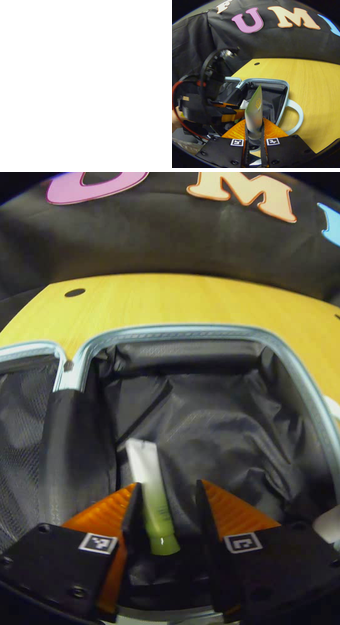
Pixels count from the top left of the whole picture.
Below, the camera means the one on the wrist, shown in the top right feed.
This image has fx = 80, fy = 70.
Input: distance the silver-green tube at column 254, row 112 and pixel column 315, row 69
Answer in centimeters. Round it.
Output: 58
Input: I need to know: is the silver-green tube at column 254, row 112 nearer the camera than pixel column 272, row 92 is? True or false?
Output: true
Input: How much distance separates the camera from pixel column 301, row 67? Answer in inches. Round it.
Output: 19
